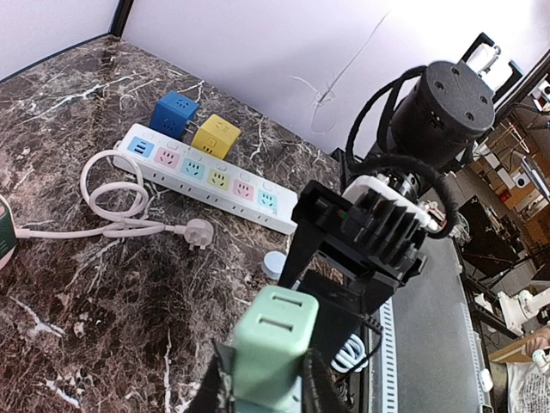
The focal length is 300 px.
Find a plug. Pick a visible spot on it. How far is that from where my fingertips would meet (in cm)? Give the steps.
Where the fingertips would meet: pixel (274, 364), depth ≈ 9.2 cm
Plug: pixel (199, 230), depth ≈ 35.8 cm
Ahead = object depth - fingertip depth = 35.8 - 9.2 = 26.6 cm
Right of the fingertips ≈ -8.6 cm
Down from the fingertips ≈ -2.7 cm
Distance = sqrt(ahead^2 + right^2 + down^2) = sqrt(26.6^2 + (-8.6)^2 + (-2.7)^2) = 28.1 cm
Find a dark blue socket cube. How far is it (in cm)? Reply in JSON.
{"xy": [176, 109], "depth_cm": 43.9}
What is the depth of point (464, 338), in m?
0.581
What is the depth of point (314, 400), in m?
0.064
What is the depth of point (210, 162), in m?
0.450
